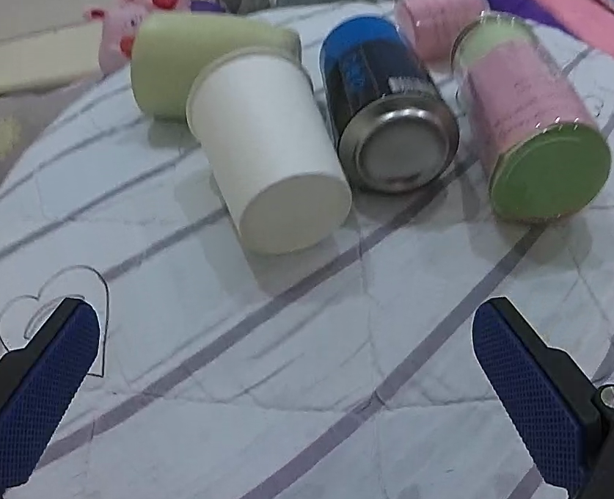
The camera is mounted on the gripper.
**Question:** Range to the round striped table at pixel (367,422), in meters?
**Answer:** I'd say 0.158 meters.

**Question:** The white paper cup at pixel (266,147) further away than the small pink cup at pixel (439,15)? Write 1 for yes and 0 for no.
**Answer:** 0

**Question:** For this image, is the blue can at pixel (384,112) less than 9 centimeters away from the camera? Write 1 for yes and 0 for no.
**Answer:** 0

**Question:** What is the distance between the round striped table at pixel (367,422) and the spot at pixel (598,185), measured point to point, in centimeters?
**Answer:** Looks like 15.8 centimeters.

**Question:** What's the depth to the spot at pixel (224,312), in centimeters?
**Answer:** 19.4 centimeters from the camera.

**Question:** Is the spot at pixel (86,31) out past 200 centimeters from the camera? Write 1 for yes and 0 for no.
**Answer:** 0

